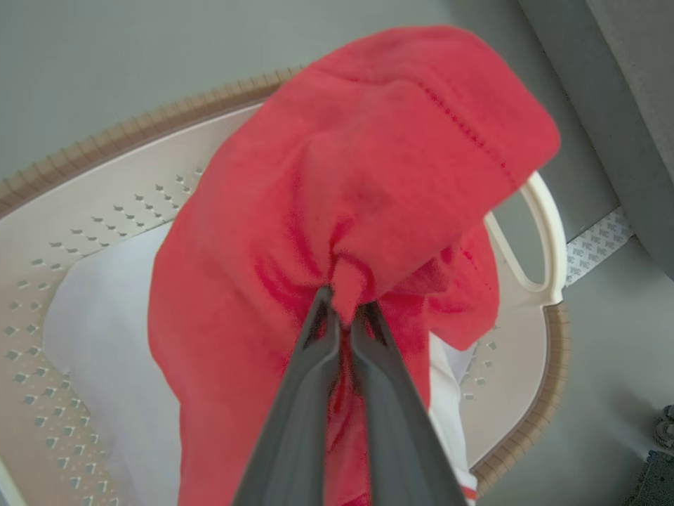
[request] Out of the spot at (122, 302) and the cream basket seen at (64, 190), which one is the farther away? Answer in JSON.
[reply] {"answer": "spot at (122, 302)"}
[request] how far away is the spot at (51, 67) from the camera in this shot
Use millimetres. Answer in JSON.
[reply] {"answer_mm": 288}
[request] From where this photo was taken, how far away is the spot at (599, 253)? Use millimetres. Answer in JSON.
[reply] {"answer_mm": 381}
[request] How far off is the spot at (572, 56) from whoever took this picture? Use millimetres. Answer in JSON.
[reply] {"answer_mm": 312}
